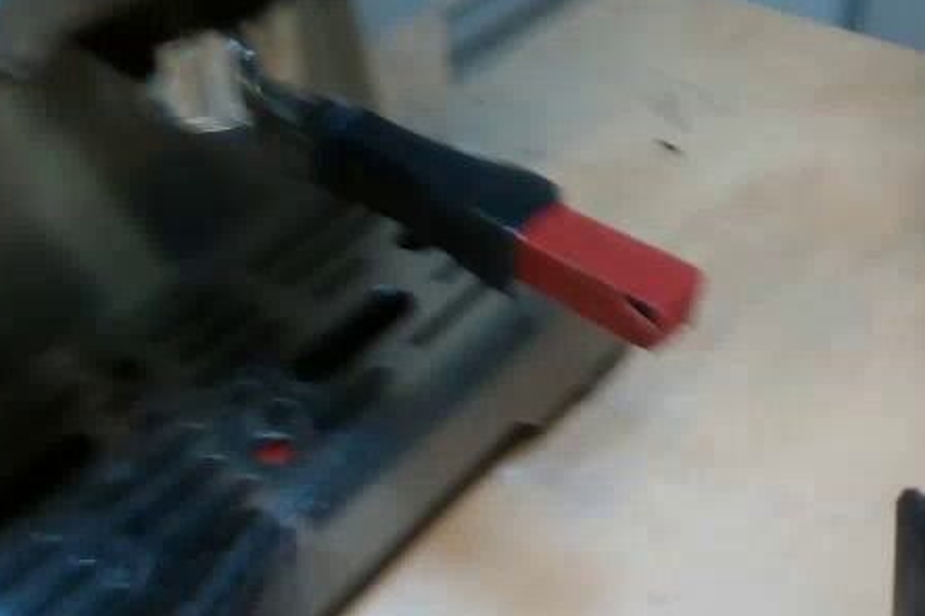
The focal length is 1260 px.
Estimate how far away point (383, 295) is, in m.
0.458
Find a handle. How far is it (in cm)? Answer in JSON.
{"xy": [600, 274], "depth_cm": 31.2}
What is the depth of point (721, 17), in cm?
73.7
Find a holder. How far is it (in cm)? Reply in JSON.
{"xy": [401, 178], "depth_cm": 34.6}
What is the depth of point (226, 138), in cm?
46.7
